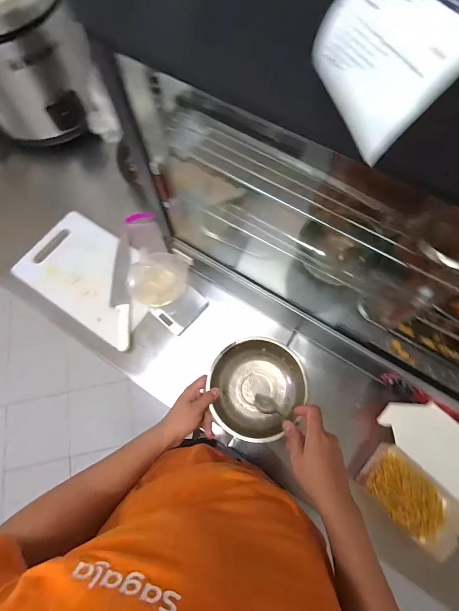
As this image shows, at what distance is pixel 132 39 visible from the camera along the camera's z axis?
13.46 inches

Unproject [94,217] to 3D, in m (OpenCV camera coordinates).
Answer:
(-0.541, -0.353, 1.171)

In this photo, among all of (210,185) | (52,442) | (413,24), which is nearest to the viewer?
(413,24)

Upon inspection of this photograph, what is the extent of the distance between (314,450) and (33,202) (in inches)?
49.38

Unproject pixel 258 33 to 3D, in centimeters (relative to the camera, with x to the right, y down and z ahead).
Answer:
(3.5, -32.9, 35.2)

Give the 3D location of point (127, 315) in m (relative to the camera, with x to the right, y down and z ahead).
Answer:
(-0.265, 0.027, 0.760)

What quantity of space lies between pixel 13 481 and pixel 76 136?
4.862ft

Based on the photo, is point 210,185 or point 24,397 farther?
point 24,397

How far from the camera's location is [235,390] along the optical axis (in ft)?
2.124

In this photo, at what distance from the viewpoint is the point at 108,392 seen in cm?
147.1

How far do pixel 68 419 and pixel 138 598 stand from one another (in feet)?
4.882

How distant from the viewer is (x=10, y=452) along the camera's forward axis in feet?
4.487

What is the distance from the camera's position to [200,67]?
1.247 feet

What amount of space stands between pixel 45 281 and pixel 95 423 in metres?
0.903

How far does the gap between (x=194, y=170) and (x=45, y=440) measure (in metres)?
1.492

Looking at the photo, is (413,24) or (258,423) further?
(258,423)

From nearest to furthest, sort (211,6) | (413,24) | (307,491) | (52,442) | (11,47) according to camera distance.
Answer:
(413,24) → (211,6) → (307,491) → (11,47) → (52,442)

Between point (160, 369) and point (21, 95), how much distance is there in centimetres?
87.5

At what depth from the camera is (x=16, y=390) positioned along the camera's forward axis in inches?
59.46

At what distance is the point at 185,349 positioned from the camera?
2.633 ft

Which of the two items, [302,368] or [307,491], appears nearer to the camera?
[307,491]

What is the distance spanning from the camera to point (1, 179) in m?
1.046

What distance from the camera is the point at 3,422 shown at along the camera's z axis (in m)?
1.444
